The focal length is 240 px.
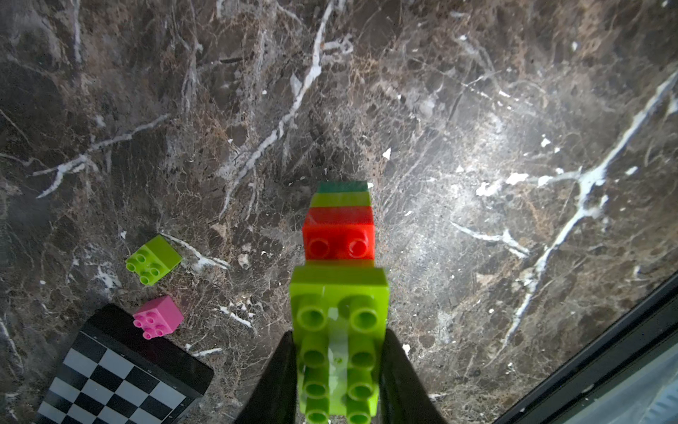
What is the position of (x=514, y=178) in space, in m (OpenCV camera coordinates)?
(0.140, -0.019, 0.183)

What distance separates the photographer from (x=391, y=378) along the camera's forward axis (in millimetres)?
69

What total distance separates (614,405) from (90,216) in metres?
0.560

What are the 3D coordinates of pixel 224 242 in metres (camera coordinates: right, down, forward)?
(-0.104, 0.033, 0.227)

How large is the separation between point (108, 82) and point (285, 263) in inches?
7.78

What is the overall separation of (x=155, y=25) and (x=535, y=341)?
0.413 metres

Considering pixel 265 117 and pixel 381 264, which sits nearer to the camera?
pixel 265 117

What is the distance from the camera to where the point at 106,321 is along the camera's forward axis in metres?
0.253

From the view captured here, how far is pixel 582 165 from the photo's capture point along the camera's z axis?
175 mm

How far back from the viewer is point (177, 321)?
0.844 feet

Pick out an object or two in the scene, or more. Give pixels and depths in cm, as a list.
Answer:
- black-and-grey checkered board [109,382]: 27.2 cm
- small pink brick [158,317]: 24.2 cm
- long lime brick [339,293]: 7.4 cm
- loose small lime brick [154,259]: 21.7 cm

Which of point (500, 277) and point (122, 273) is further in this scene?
point (122, 273)

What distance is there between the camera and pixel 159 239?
0.744 feet

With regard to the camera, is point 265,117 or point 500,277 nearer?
point 265,117

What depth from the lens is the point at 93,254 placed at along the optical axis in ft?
0.810

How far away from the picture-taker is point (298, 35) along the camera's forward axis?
0.535 feet

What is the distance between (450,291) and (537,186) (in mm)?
109

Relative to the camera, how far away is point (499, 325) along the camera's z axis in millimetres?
231
